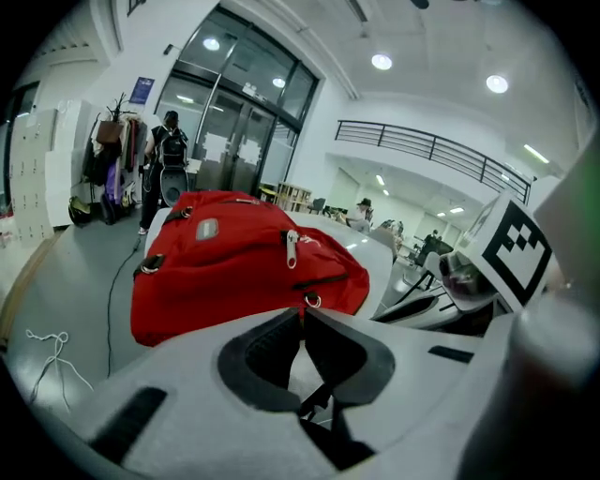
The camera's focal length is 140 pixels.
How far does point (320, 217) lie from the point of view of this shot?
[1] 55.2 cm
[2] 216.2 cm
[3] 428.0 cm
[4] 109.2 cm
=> [4] 109.2 cm
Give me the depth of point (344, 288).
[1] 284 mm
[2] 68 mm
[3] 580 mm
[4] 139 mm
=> [1] 284 mm
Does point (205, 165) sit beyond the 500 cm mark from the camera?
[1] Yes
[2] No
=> [2] No
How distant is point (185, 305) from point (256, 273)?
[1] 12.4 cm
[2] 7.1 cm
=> [2] 7.1 cm
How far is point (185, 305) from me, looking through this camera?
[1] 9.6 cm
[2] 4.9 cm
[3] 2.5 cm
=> [1] 9.6 cm
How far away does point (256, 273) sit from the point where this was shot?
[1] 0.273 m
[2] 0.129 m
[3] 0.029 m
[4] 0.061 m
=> [2] 0.129 m
